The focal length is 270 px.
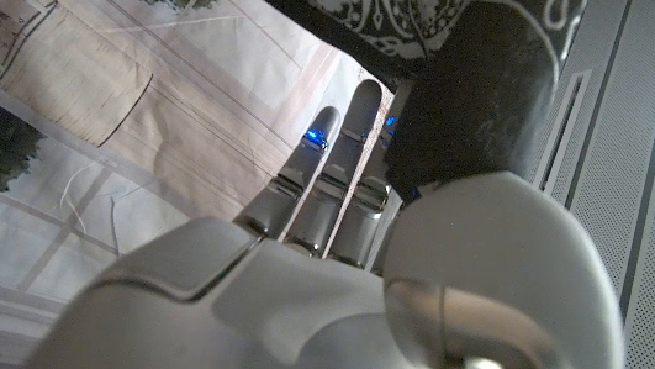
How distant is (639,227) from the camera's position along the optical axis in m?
0.77

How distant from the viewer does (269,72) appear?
0.43 m

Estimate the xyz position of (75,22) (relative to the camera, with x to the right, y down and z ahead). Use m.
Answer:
(-0.300, -0.179, 0.369)

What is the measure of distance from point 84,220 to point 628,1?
224.3 centimetres

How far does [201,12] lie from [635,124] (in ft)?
4.76

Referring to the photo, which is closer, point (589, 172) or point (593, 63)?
point (589, 172)

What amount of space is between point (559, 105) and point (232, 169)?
154.9 centimetres

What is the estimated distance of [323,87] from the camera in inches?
18.76

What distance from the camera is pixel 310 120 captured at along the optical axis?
47.1cm

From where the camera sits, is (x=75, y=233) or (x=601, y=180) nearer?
(x=75, y=233)

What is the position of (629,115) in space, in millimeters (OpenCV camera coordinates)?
(1188, -252, 978)

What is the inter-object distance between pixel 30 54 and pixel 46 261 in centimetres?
23.2

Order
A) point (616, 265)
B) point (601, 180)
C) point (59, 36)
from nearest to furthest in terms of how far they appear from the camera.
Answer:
point (59, 36) → point (616, 265) → point (601, 180)

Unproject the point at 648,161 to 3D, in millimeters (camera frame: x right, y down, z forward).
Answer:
(1110, -76, 849)

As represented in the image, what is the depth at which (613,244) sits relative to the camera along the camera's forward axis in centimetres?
79.6

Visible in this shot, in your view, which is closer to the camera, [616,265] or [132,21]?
[132,21]

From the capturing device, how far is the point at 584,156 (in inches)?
40.27

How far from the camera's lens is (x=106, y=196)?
398mm

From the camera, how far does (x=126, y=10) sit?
0.39m

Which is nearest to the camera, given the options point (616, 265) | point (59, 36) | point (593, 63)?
point (59, 36)

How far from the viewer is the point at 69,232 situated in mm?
392

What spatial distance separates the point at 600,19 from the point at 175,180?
6.850ft

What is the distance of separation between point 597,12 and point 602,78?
1.758ft
